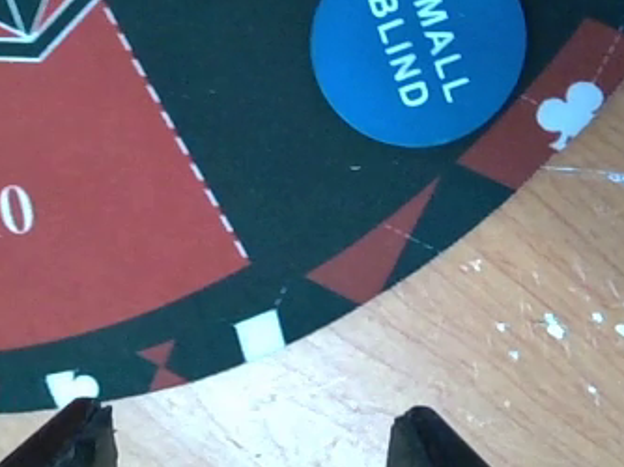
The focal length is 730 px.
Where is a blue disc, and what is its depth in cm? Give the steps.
Pixel: (421, 27)
Edges: (312, 42), (525, 42)
Size in the image = 525 - 312 = 213 px
True size ≈ 4.9 cm
Distance from the camera = focal length · true size / size in the image = 730 · 4.9 / 213 = 16.8 cm
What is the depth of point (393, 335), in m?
0.19
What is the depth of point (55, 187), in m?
0.20
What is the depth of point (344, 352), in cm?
19.1
